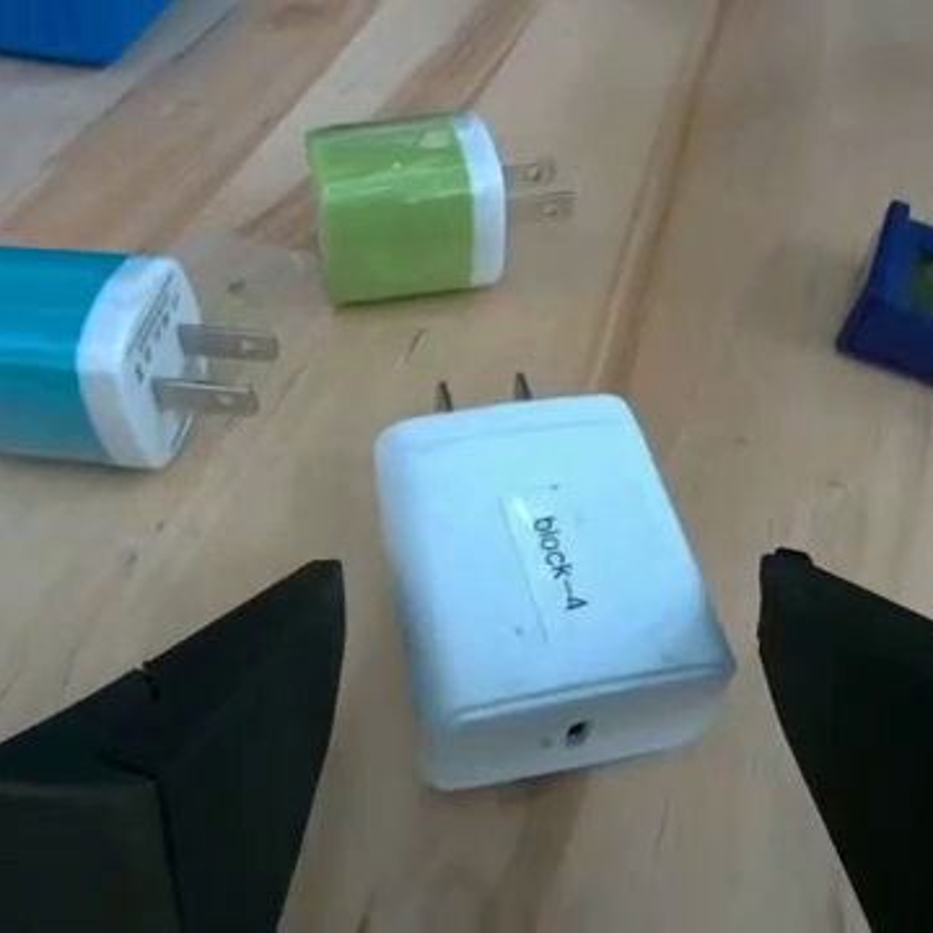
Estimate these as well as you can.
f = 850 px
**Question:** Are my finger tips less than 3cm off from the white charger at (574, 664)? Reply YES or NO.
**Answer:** YES.

